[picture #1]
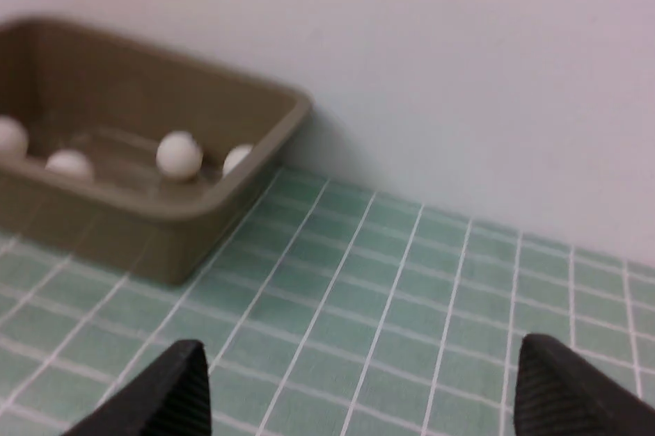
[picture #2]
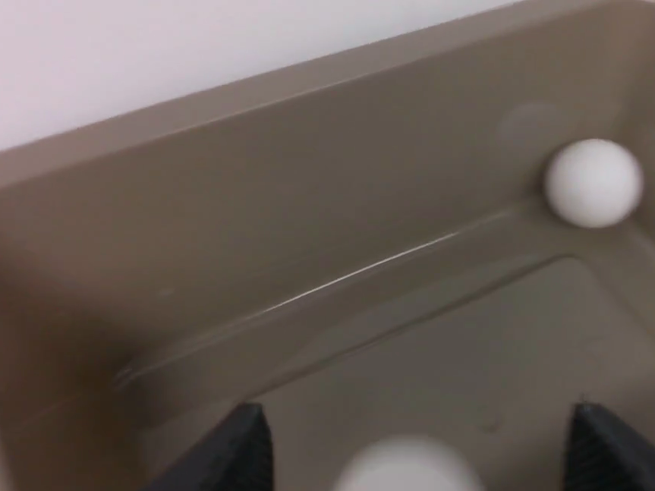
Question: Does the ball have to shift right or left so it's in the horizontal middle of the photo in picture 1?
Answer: right

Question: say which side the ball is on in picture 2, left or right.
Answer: right

